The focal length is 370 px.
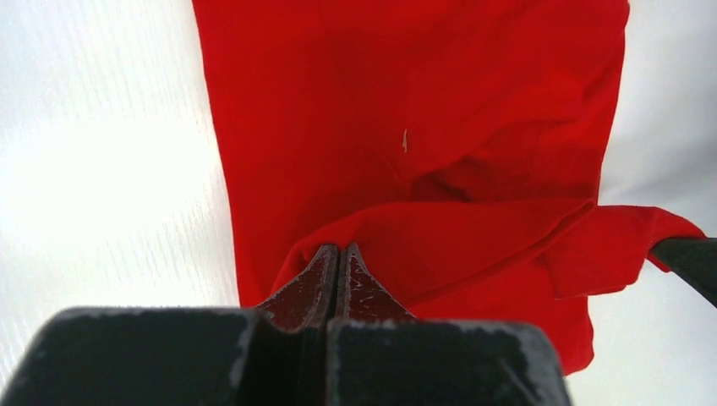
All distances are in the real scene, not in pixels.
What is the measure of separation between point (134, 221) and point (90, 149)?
0.131 ft

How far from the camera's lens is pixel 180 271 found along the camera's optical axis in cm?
19.8

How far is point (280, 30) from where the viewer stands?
7.05 inches

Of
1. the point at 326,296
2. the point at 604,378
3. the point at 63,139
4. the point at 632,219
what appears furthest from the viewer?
the point at 604,378

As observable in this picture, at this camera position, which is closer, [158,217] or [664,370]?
[158,217]

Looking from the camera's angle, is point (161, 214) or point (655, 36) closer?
point (161, 214)

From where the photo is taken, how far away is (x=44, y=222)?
176 millimetres

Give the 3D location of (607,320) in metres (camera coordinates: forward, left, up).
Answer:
(0.303, -0.210, -0.096)

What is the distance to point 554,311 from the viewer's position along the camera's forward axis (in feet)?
0.855

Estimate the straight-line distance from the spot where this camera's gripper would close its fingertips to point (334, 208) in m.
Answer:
0.056

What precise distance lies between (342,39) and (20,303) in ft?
0.688

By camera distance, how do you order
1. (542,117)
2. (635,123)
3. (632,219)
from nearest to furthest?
(632,219) → (542,117) → (635,123)

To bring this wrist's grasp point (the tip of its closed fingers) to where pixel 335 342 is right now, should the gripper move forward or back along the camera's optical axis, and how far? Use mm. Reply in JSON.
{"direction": "back", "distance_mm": 116}

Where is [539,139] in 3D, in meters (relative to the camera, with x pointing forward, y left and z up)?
(0.237, -0.118, 0.043)

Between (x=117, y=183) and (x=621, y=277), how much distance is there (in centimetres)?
28.5

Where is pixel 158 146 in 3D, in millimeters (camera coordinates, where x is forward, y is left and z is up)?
(184, 101, 30)

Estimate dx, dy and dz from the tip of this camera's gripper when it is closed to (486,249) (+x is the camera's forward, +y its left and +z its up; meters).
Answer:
(0.024, -0.068, -0.003)

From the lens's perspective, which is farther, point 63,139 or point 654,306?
point 654,306

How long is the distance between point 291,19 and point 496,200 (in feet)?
0.538

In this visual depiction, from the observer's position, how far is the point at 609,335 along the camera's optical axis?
1.008ft

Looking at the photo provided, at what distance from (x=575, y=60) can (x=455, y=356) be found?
0.263 metres

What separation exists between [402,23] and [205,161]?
0.420ft

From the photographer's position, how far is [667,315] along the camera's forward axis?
0.324 metres

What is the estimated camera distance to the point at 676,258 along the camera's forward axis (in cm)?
20.5

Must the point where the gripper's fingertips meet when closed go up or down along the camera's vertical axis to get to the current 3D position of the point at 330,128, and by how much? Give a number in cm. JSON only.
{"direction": "up", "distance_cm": 5.8}

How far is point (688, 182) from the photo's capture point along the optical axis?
0.299 metres

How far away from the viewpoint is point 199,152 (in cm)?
19.0
